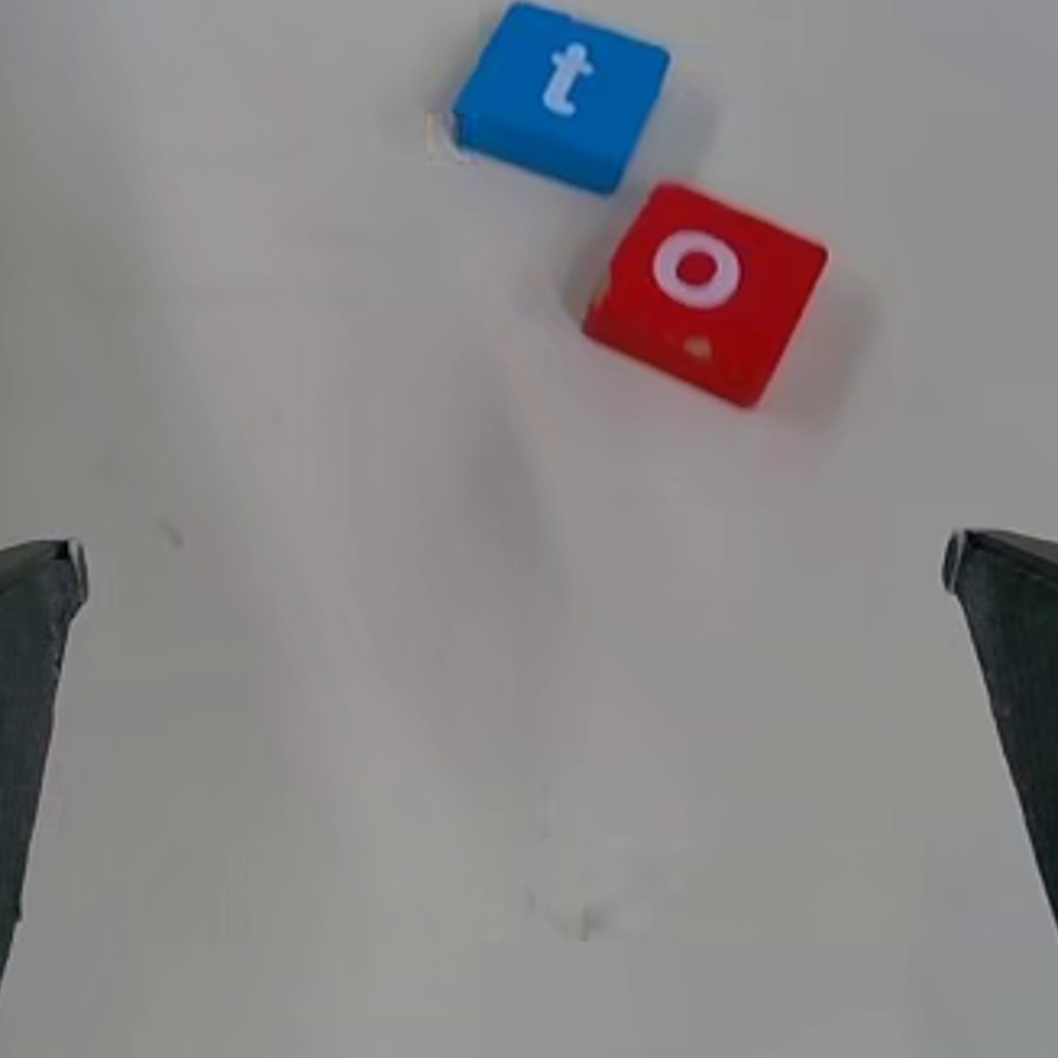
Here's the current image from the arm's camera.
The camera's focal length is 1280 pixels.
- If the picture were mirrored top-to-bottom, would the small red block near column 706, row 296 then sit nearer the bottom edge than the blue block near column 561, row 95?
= no
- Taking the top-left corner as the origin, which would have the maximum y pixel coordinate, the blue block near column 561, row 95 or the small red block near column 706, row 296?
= the small red block
